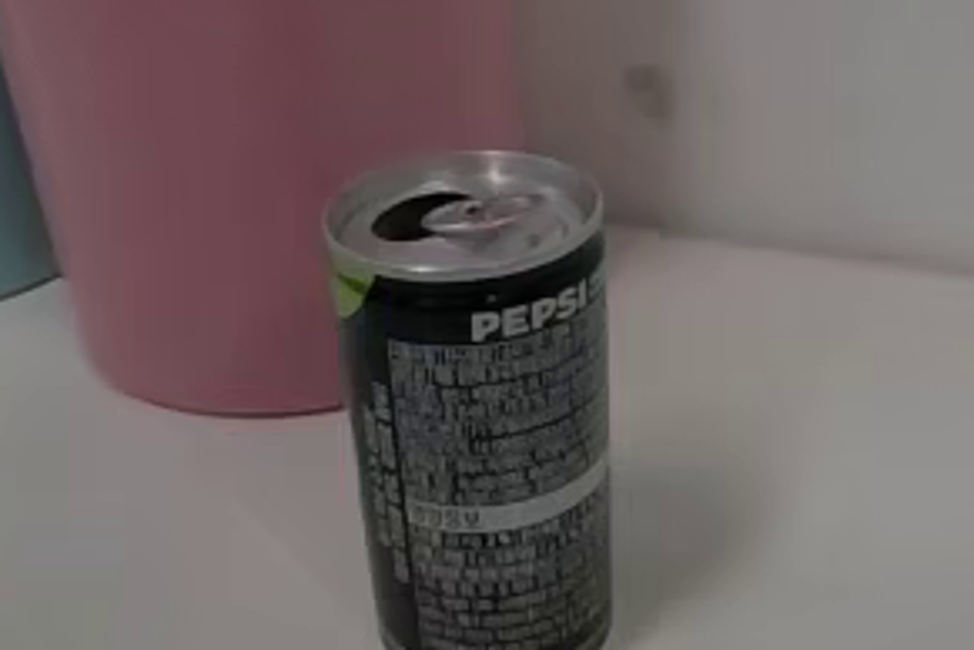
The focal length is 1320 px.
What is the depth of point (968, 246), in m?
0.409
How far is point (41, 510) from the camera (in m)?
0.356
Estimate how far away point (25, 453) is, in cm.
38.2
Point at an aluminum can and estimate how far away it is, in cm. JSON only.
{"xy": [480, 427], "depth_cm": 24.3}
